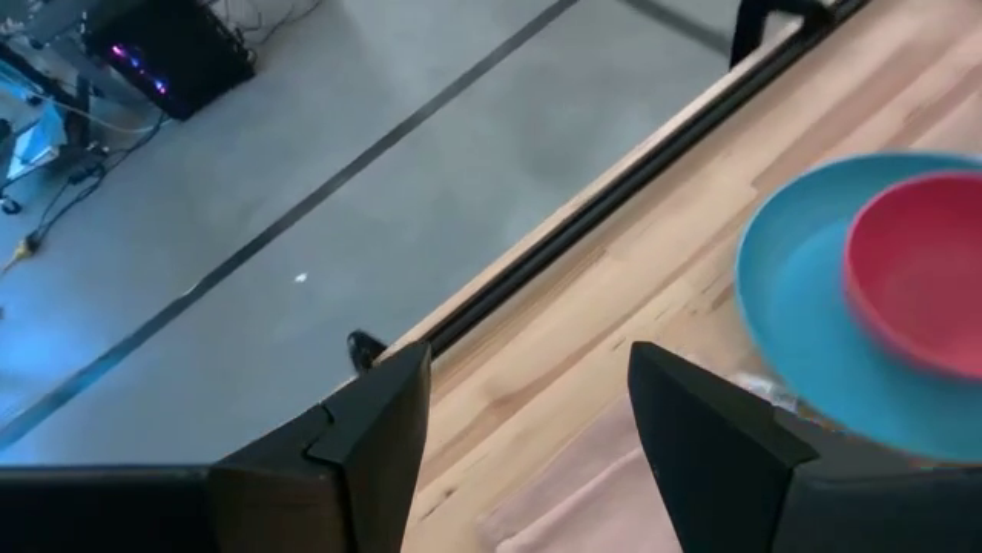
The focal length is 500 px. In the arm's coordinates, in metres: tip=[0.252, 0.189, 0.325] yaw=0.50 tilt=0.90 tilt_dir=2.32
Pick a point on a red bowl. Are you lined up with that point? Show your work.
Red bowl: at (915, 232)
Where the gripper would land if it went straight down: (636, 504)
Offset right in the picture ≈ 0.237 m
Offset up in the picture ≈ 0.180 m
Picture right, in the arm's axes = (cos(yaw), sin(yaw)) = (cos(0.50), sin(0.50)) = (0.878, 0.479)
Picture up, in the arm's axes = (-sin(yaw), cos(yaw)) = (-0.479, 0.878)
Move = offset right × picture right + offset up × picture up = 0.237 × (0.878, 0.479) + 0.180 × (-0.479, 0.878) = (0.122, 0.272) m
New position = tip + move = (0.252, 0.189) + (0.122, 0.272) = (0.374, 0.461) m
Distance to move = √(0.122² + 0.272²) = 0.298 m
Lined up (within 0.02 m)? 0.298 ≥ 0.02, so no
